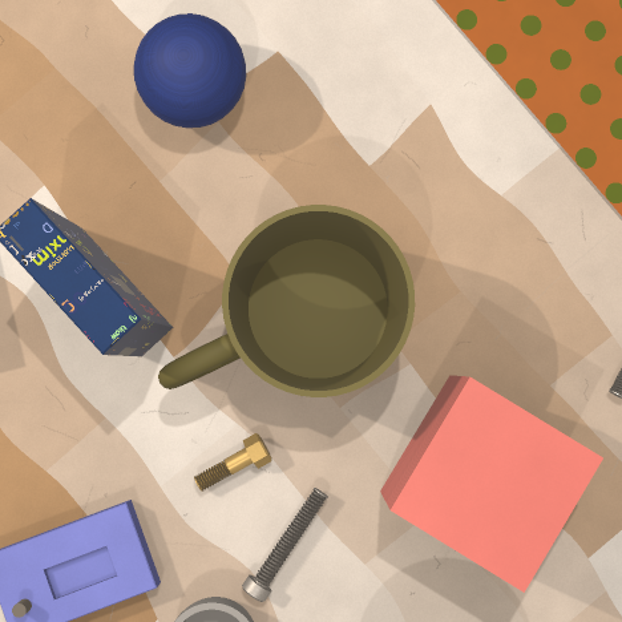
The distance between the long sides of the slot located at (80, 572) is 1.4 centimetres.
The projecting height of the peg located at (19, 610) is 0.9 centimetres.
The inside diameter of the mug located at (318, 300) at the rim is 7.1 centimetres.
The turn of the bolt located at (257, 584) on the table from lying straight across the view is 56 deg.
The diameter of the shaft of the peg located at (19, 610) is 0.6 centimetres.
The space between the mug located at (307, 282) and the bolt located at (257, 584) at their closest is 4.5 centimetres.
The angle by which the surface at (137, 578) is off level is 0 deg.
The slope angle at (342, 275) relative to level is 0 deg.
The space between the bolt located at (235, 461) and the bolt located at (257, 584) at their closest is 2.2 centimetres.
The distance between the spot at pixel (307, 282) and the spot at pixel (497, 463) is 12.1 centimetres.
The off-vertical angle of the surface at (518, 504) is 90 deg.
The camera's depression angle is 87 deg.
